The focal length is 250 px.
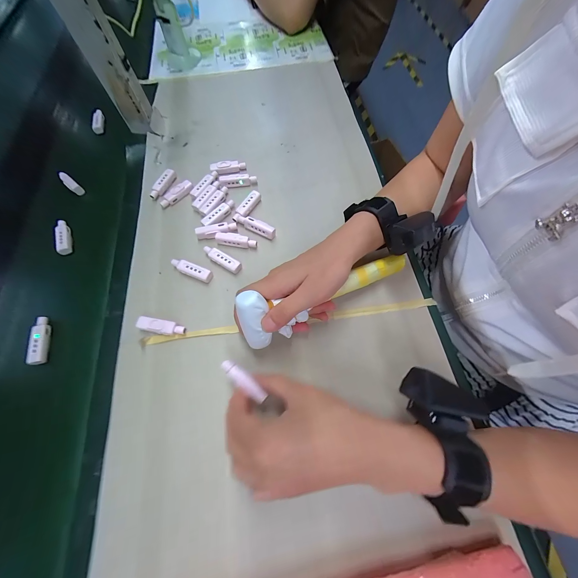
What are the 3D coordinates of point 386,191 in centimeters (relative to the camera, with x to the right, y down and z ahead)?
(12.9, -12.9, 33.5)

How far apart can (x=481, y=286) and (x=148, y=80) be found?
2.327 feet

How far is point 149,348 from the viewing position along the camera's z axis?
305mm

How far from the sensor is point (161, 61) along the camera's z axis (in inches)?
21.20

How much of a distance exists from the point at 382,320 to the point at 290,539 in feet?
0.747

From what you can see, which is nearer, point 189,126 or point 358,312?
point 358,312

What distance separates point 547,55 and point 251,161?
350 millimetres

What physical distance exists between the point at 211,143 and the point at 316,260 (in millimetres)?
333

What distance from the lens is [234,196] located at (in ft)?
1.288

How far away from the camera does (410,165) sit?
0.337m

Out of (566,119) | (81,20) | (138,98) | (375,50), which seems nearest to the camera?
(566,119)

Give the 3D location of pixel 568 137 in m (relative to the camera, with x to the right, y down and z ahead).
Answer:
(0.168, -0.091, 0.152)

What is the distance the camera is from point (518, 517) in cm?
18.7

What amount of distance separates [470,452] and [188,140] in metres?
0.557

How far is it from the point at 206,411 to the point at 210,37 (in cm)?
79.0

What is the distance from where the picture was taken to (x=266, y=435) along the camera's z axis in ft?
0.600

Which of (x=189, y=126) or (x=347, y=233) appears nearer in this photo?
(x=347, y=233)

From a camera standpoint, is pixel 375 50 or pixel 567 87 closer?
pixel 567 87

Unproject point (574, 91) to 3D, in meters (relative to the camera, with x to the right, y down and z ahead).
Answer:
(0.168, -0.116, 0.148)

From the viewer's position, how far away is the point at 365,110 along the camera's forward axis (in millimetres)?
1670

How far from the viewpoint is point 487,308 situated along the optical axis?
0.275 m

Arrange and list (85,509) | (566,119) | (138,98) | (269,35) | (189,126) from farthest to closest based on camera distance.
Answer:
1. (269,35)
2. (189,126)
3. (138,98)
4. (85,509)
5. (566,119)

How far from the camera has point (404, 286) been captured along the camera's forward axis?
12.35 inches
